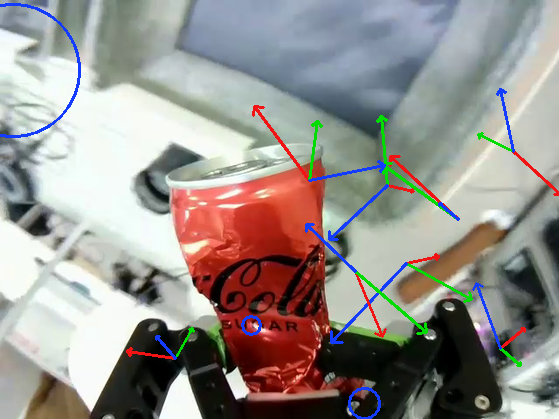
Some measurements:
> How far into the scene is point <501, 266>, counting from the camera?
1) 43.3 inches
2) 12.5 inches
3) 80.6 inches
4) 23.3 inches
2
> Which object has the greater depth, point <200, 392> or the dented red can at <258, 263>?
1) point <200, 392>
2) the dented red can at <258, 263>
2
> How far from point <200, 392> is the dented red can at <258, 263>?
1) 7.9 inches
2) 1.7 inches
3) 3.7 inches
2
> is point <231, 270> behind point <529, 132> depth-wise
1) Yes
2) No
2
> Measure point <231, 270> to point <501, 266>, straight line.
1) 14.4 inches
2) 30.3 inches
1
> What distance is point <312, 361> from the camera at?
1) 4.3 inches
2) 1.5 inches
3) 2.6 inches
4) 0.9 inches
1
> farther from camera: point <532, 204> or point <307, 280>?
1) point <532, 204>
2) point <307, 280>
1
